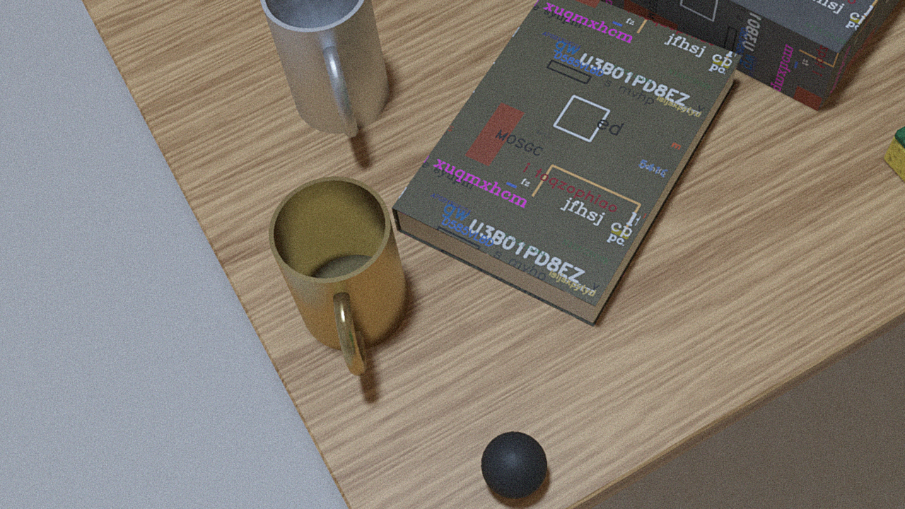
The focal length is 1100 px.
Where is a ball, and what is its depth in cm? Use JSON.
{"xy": [514, 464], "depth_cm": 63.9}
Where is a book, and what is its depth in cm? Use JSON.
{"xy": [568, 151], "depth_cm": 74.9}
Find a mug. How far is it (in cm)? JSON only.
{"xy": [336, 246], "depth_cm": 74.1}
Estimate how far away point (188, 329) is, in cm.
146.5
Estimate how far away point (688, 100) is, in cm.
76.2
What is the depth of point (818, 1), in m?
0.750
